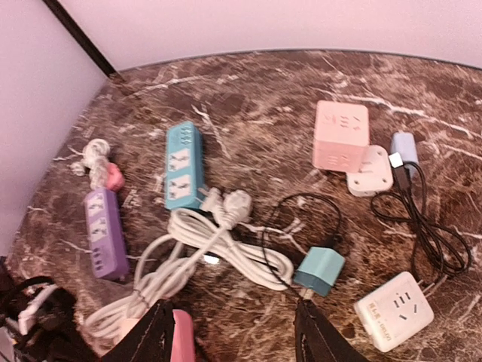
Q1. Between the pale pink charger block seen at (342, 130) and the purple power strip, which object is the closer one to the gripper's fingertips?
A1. the pale pink charger block

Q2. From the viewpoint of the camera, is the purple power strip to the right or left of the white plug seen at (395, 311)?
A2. left

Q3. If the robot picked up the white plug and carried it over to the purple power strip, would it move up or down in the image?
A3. up

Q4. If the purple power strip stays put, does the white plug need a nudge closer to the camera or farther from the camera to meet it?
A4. farther

